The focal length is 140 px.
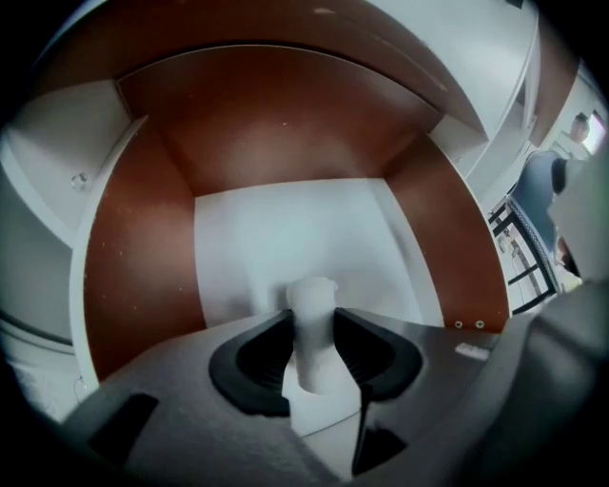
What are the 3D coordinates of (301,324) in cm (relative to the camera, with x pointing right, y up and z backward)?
(-0.4, -6.4, -10.3)

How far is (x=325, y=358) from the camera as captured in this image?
0.332ft

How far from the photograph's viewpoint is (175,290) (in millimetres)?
79

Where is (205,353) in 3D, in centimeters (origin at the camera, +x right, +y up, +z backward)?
(-4.9, -5.3, -5.0)

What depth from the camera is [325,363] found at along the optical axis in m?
0.100

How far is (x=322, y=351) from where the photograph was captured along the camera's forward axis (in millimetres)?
102

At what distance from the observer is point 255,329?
7.4 cm

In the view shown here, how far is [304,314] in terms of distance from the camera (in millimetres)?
103

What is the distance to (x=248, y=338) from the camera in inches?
2.53

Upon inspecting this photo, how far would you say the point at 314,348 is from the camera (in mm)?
102

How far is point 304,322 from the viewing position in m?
0.103
